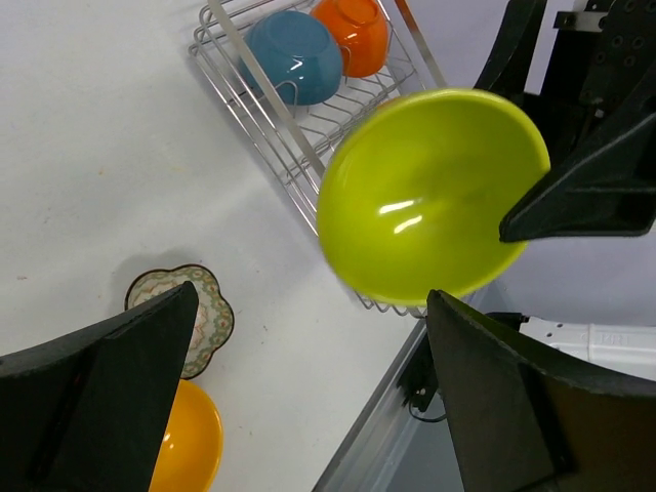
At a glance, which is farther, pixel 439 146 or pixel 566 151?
pixel 566 151

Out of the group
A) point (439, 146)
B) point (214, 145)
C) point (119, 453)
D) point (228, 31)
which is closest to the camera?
point (119, 453)

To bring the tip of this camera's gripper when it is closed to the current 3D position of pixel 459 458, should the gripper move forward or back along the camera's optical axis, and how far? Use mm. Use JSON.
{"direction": "back", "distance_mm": 38}

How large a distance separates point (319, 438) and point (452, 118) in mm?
410

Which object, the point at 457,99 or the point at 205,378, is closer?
the point at 457,99

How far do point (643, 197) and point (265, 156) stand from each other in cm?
37.2

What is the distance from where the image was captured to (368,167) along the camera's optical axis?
191 millimetres

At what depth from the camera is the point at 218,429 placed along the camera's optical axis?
0.330 metres

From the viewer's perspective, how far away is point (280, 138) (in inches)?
19.10

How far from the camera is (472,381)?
4.01 inches

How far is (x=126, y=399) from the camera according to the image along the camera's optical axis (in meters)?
0.099

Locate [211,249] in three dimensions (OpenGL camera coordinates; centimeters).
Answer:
(-11.8, -0.1, -41.3)

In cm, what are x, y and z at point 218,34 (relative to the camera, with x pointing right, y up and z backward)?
(-12.1, 24.2, -44.9)

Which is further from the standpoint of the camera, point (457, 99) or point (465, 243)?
point (465, 243)

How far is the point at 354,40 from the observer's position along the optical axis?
18.64 inches

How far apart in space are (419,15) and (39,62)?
549 millimetres

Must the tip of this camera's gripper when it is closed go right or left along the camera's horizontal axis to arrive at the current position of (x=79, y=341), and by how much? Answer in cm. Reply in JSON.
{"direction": "left", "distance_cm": 5.0}

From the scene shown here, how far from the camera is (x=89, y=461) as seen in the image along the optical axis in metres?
0.084

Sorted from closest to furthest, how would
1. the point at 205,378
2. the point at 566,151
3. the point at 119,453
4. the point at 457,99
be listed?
1. the point at 119,453
2. the point at 457,99
3. the point at 566,151
4. the point at 205,378

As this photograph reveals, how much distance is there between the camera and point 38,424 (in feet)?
0.226

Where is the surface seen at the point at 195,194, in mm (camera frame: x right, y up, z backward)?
(-134, 56, -409)

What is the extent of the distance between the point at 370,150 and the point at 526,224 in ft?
0.256

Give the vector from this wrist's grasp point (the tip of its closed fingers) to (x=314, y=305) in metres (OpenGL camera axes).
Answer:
(-0.009, -0.052, -0.343)

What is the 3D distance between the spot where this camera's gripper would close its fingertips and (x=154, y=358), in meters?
0.058

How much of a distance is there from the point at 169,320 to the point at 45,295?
25.6 centimetres

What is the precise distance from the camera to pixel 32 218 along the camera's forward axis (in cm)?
31.4

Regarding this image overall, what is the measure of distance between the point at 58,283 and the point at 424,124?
0.306m
